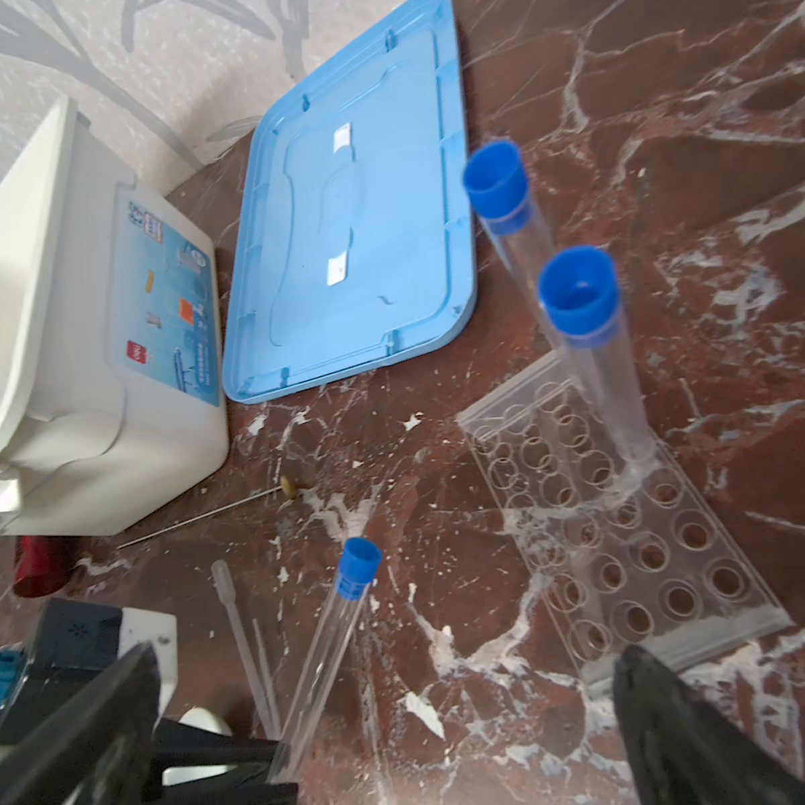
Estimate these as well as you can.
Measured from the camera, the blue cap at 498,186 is 11.4 centimeters away.
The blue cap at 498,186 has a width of 1.5 centimeters.
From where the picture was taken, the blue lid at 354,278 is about 37.1 centimeters away.
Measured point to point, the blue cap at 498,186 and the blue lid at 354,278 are 26.7 centimeters apart.
